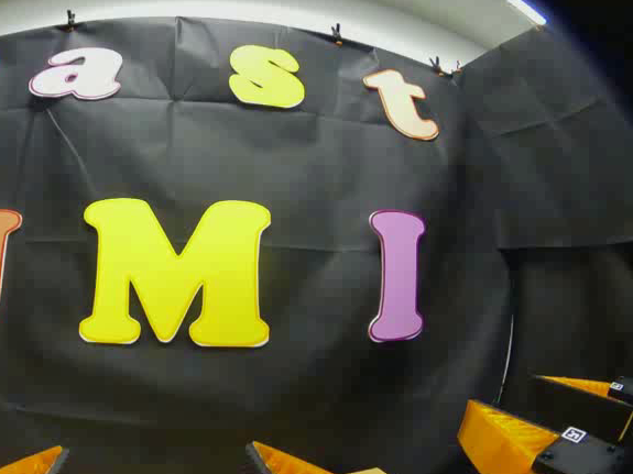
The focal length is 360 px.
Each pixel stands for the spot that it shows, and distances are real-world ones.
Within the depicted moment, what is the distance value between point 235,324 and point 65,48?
88.0 cm

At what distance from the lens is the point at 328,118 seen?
2.717ft

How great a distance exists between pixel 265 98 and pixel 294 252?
16.45 inches

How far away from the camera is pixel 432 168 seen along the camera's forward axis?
0.930 m

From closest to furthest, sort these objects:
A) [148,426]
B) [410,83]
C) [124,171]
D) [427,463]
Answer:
[148,426]
[124,171]
[427,463]
[410,83]

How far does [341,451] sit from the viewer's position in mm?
624

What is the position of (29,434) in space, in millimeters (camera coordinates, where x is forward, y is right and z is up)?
(367, -477, -397)

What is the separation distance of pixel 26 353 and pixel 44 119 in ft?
1.865

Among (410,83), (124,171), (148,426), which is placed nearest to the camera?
(148,426)

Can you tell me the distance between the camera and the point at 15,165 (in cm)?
50.8

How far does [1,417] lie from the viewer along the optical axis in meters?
0.352

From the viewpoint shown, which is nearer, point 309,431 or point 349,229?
point 309,431

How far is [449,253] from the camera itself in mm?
858

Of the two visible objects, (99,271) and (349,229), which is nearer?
(99,271)

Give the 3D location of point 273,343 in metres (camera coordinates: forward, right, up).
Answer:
(0.602, -0.070, -0.214)

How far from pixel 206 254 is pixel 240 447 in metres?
0.413

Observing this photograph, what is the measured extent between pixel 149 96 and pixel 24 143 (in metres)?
0.294

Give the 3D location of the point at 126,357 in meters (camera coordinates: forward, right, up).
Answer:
(0.486, -0.308, -0.228)

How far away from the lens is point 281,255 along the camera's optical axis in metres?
0.656

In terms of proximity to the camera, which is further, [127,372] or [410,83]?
[410,83]

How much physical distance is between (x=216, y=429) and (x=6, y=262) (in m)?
0.534

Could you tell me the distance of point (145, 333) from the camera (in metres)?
0.514

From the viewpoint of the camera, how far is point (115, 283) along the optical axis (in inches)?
20.27
